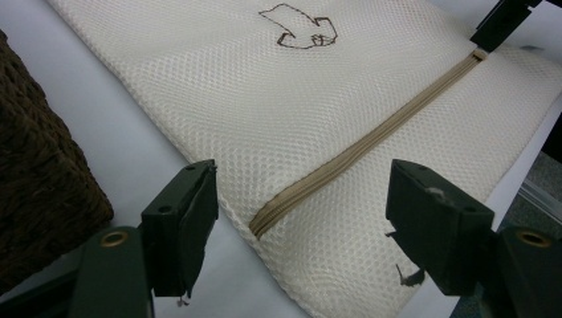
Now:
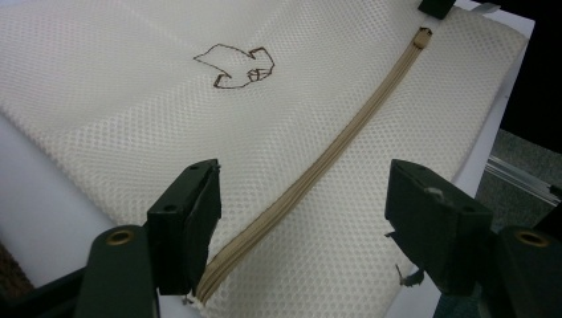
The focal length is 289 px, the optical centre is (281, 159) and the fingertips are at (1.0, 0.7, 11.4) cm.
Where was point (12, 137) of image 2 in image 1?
[87, 60]
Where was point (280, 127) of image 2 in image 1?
[341, 93]
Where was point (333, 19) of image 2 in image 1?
[396, 10]
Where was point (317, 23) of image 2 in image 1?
[381, 9]
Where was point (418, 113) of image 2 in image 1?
[472, 111]
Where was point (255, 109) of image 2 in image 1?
[317, 71]
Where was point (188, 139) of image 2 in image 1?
[250, 88]
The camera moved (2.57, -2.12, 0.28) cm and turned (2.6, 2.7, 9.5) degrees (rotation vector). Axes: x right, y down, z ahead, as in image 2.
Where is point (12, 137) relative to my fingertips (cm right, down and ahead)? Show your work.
In image 1: (87, 60)
Lens distortion: small
Without the rotation = (87, 60) rotated by (-2.6, -2.7, -9.5) degrees = (56, 106)
Disparity in x = 56 - 12 = 44 px
Pixels from centre = 56 - 281 = -225 px
Depth = (focal length * move right - pixels from centre * move ahead) / disparity = (289 * 2.57 - (-225) * 0.28) / 44 = (742.73 - (-63)) / 44 = 805.73 / 44 = 18.3 cm
Right of the camera: about -17.2 cm
Down from the camera: about -1.4 cm
Offset = (right, down, depth) - fingertips = (-17.2, -1.4, 18.3) - (1.0, 0.7, 11.4) = (-18.2, -2.1, 6.9) cm
Between the fingers? no
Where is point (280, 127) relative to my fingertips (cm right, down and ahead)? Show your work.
In image 1: (341, 93)
Lens distortion: small
Without the rotation = (341, 93) rotated by (-2.6, -2.7, -9.5) degrees = (316, 99)
Disparity in x = 316 - 280 = 36 px
Pixels from centre = 316 - 281 = 35 px
Depth = (focal length * move right - pixels from centre * move ahead) / disparity = (289 * 2.57 - 35 * 0.28) / 36 = (742.73 - 9.8) / 36 = 732.93 / 36 = 20.4 cm
Right of the camera = (x - centre x) * depth / focal length = (280 - 281) * 20.4 / 289 = -0.1 cm
Down from the camera = (y - centre y) * depth / focal length = (127 - 159) * 20.4 / 289 = -2.3 cm
Offset = (right, down, depth) - fingertips = (-0.1, -2.3, 20.4) - (1.0, 0.7, 11.4) = (-1.1, -3.0, 9.0) cm
Between the fingers? no
